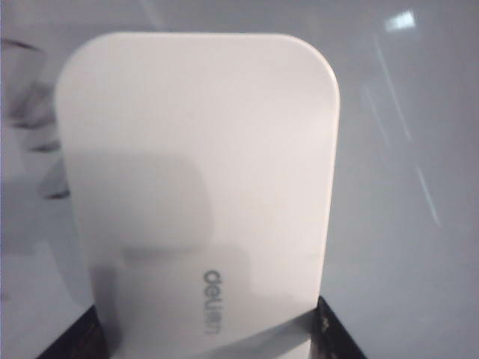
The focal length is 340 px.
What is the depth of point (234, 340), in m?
0.100
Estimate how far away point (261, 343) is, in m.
0.101
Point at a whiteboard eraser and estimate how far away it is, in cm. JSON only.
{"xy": [198, 180], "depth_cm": 8.3}
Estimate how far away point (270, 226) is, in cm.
8.8
